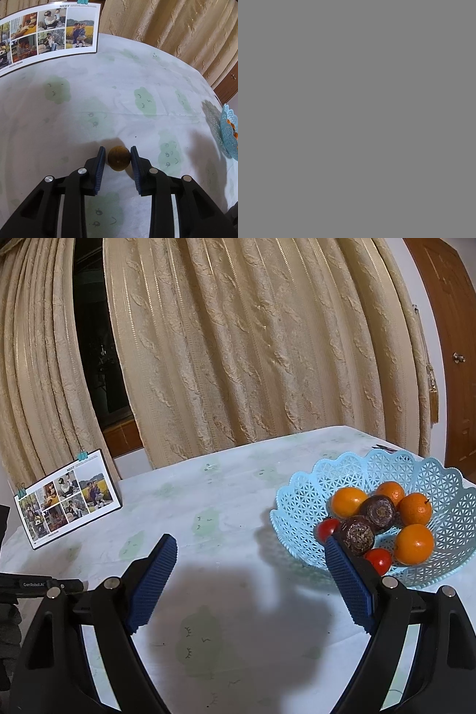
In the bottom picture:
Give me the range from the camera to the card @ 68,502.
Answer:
16.2 inches.
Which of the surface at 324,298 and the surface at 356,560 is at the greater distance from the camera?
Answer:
The surface at 324,298.
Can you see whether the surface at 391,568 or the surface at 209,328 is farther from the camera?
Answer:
The surface at 209,328.
